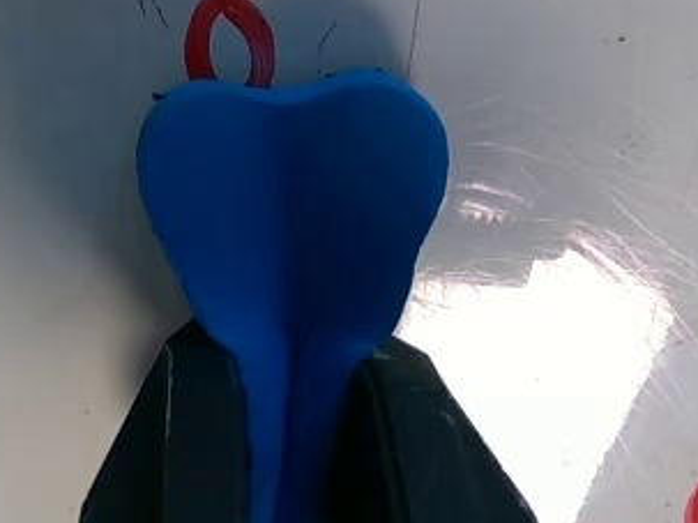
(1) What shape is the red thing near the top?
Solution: It's a rounded loop with an open middle.
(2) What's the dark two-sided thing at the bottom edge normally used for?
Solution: It looks like the gripper's jaws, which are used for grasping and holding objects.
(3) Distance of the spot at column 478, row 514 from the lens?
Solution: ~9.0 centimeters
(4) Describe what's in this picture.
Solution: A blue object with a broad two-lobed top and a narrower lower part sits between dark gripper jaws, over a scratched, shiny pale surface with a red loop near the top and a bright reflection on the right.
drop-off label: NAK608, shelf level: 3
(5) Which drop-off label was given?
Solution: NAK608
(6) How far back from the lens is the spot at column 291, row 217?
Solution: ~10.5 centimeters
